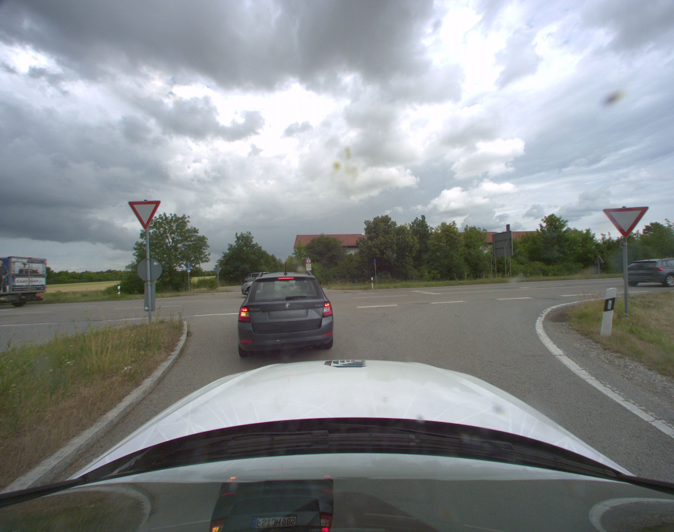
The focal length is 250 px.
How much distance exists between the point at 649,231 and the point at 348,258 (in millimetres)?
51889

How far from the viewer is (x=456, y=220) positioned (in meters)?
31.8

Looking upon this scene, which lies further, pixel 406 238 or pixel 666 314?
pixel 406 238

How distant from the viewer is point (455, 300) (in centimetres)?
1065

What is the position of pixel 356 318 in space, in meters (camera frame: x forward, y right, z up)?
(7.68, 0.46, -1.62)

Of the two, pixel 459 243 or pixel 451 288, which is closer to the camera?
pixel 451 288

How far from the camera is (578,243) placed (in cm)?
3266

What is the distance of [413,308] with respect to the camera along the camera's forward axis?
8.94 metres

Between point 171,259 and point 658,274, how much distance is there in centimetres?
3952

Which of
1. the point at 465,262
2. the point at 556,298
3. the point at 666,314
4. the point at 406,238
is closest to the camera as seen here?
the point at 666,314

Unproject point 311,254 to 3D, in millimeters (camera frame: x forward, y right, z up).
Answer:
(36571, -4383, 1468)

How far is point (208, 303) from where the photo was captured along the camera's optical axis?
1369 centimetres

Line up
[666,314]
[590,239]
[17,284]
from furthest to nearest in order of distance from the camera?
[590,239] → [17,284] → [666,314]

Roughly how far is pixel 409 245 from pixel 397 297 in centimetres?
1763

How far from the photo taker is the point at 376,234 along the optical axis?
101 feet

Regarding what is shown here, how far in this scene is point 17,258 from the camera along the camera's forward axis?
15.4 m

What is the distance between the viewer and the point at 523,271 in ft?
103

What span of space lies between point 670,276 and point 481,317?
14.7 meters

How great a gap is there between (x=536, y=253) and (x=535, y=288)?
25.7 meters

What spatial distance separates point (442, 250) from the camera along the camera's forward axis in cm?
3402

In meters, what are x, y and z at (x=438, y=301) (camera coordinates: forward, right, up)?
(10.36, 3.97, -1.51)

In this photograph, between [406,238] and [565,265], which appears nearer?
[406,238]

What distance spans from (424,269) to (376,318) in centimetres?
2686
